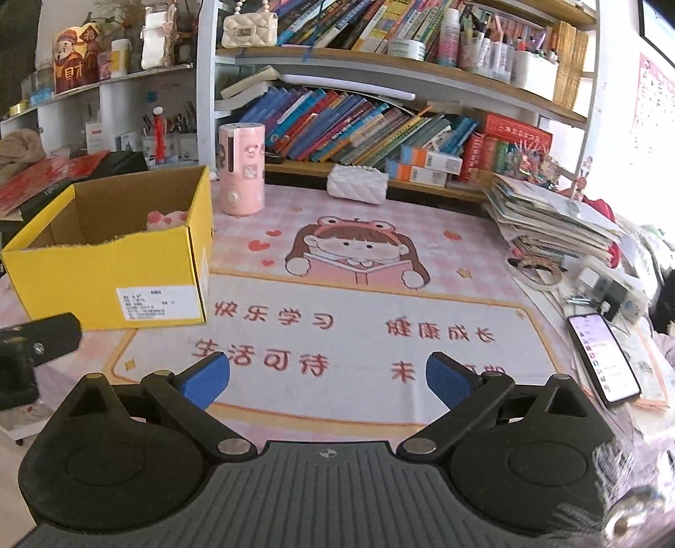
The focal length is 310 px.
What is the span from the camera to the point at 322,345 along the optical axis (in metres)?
0.32

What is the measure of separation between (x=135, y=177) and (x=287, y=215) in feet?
0.92

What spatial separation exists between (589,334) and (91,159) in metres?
1.19

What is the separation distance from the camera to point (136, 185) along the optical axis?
399mm

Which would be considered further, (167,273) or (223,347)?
(223,347)

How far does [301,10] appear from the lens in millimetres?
525

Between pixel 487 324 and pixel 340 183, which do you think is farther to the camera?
pixel 340 183

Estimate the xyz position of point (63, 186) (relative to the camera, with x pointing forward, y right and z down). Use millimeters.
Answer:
(534, -632, -226)

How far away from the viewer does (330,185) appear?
63.3 cm

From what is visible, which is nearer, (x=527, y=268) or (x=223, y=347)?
(x=223, y=347)

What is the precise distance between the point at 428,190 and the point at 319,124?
0.31 m

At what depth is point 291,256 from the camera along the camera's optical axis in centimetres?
45.4

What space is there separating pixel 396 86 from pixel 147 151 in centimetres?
78.2

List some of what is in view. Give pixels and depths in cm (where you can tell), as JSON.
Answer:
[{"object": "pink cartoon tablecloth", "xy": [359, 321], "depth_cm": 35.3}, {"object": "phone", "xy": [603, 356]}, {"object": "yellow cardboard box", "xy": [106, 278], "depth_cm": 25.7}, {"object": "white quilted pouch", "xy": [357, 184], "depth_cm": 61.9}, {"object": "bookshelf", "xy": [380, 127], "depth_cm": 69.0}, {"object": "pink plush pig", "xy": [167, 219], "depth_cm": 36.7}]

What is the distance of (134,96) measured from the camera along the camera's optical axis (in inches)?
31.15

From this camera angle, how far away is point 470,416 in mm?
65

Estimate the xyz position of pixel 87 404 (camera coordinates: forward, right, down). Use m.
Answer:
(0.065, -0.068, 0.035)

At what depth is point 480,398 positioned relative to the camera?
0.239 ft
